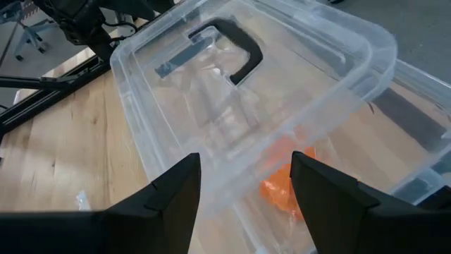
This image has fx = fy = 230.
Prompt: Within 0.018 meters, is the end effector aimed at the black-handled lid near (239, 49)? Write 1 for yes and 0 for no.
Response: 0

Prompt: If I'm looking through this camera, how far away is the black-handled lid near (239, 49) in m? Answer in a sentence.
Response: I'd say 0.445 meters.

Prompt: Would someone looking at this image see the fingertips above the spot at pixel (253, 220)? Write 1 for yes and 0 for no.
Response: 1.

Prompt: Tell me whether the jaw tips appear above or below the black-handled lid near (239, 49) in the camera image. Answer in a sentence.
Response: In the camera image, the jaw tips are below the black-handled lid near (239, 49).

